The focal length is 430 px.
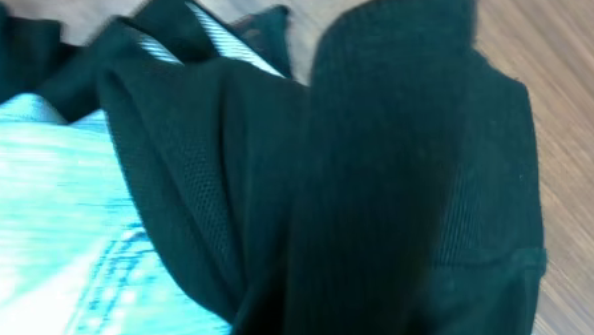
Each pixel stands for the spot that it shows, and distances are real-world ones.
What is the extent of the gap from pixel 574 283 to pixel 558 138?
0.104m

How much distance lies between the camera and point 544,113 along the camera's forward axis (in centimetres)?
30.0

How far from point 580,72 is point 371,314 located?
1.045 feet

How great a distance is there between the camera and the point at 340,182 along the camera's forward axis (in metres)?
0.071

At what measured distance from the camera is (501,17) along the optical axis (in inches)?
11.76

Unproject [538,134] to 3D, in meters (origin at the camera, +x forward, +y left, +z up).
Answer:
(0.298, -0.170, 0.023)

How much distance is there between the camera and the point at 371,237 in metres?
0.070

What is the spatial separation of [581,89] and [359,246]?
1.030 feet

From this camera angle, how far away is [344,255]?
7.0 centimetres

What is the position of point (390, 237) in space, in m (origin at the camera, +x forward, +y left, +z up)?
(0.071, -0.015, -0.012)

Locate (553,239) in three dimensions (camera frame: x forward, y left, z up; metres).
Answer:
(0.295, -0.181, -0.051)

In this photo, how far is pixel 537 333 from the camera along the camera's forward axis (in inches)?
11.36

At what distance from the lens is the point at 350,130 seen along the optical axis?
0.236 feet

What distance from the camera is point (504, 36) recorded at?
0.298 metres

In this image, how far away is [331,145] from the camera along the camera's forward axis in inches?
2.84

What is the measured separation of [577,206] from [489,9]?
0.153 meters
